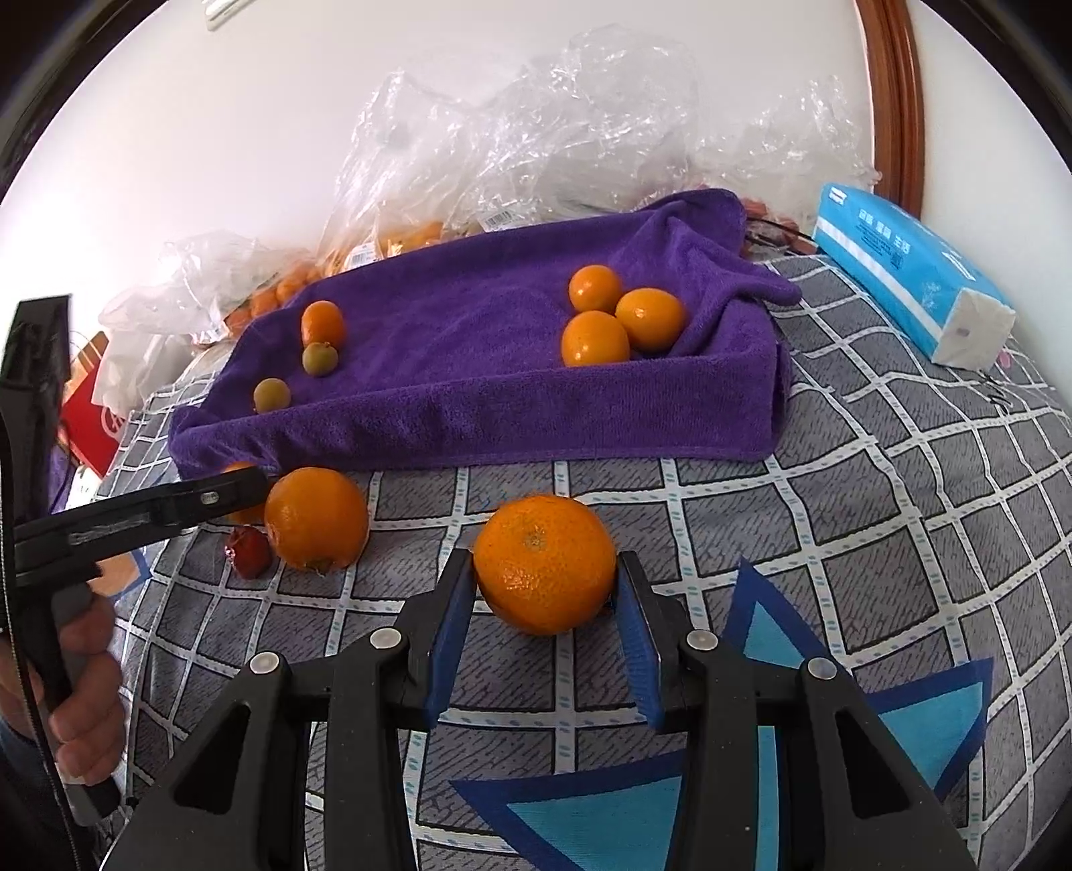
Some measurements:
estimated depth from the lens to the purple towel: 27.0 centimetres
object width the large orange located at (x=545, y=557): 3.9 centimetres
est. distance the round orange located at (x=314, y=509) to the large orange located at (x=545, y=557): 8.7 centimetres
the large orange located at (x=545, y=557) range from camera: 10.4 centimetres
